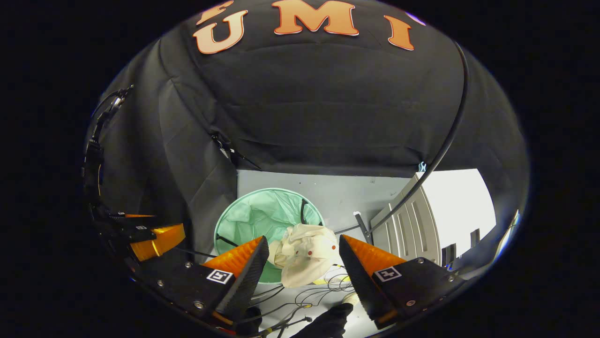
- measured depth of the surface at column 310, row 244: 34.9 cm
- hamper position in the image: column 253, row 211
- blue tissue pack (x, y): Not in view
